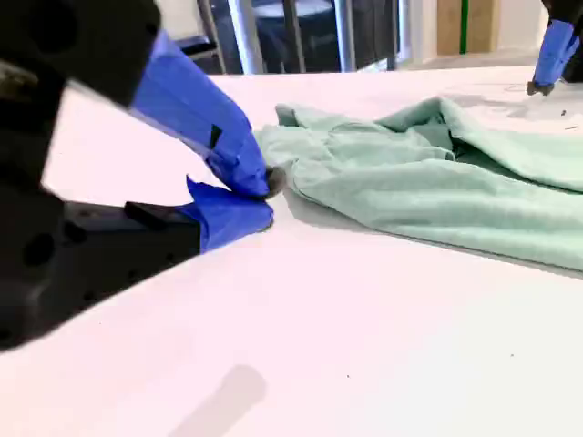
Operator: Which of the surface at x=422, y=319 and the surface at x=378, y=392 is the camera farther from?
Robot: The surface at x=422, y=319.
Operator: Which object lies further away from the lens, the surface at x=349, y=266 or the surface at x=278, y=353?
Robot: The surface at x=349, y=266.
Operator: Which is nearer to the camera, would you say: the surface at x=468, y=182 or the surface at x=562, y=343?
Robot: The surface at x=562, y=343.
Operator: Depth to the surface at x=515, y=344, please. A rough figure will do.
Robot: About 145 mm.
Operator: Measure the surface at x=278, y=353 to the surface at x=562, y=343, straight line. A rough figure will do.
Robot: About 103 mm.
